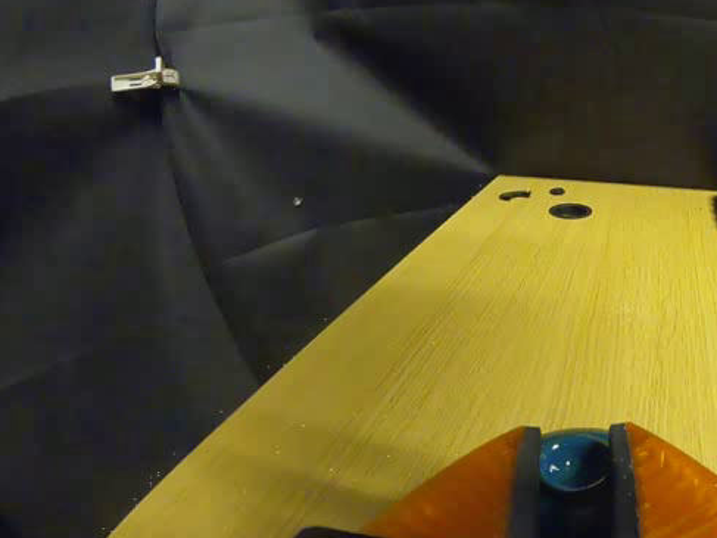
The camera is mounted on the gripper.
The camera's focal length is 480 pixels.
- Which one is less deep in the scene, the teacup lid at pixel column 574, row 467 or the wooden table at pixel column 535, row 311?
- the teacup lid
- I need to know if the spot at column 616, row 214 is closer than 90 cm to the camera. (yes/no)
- yes
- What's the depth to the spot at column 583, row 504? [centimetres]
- 9.0 cm
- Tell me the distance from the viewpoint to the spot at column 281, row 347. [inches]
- 30.0 in
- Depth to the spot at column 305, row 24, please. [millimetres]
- 608 mm
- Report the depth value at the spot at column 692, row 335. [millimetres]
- 275 mm
